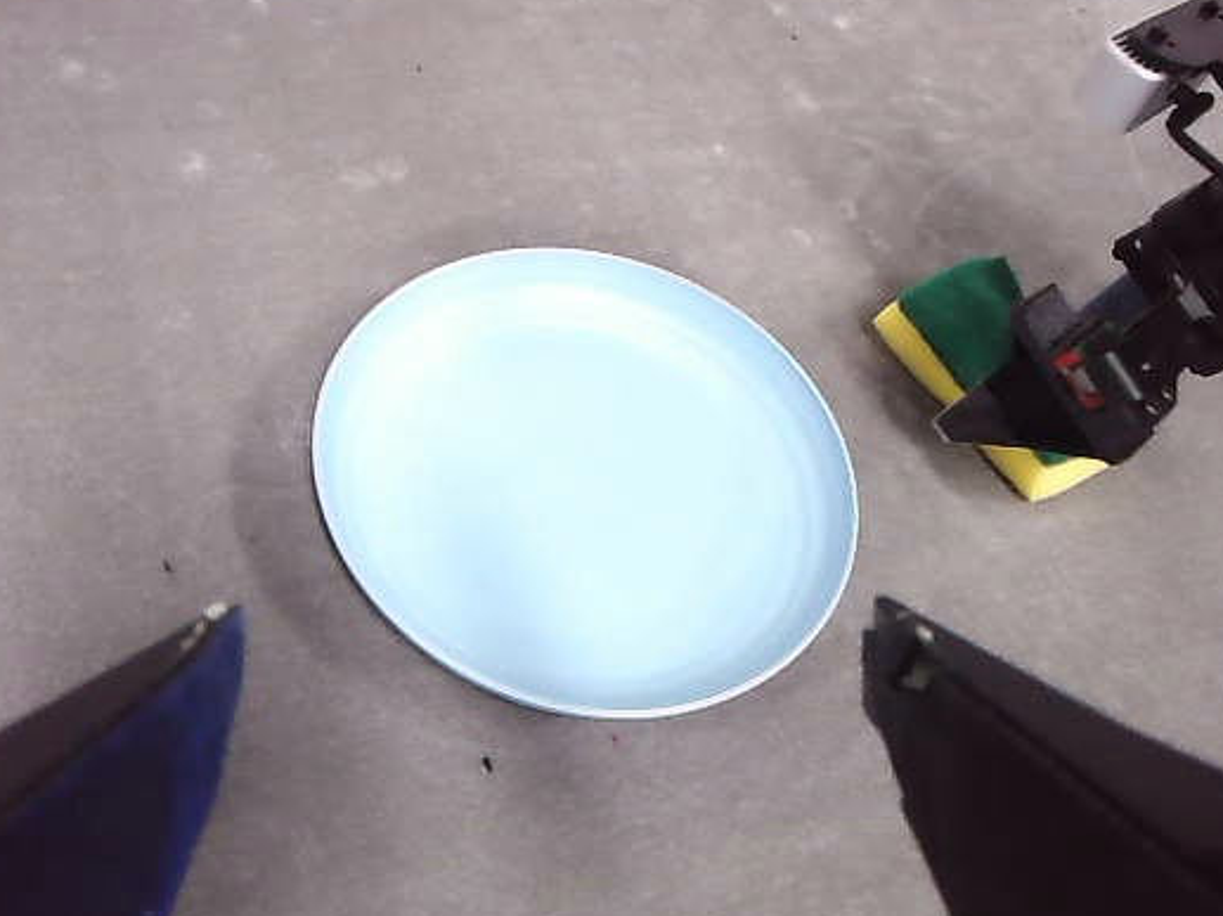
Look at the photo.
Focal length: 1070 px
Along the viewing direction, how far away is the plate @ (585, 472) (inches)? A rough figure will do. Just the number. 16
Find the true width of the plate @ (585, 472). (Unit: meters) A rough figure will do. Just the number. 0.20
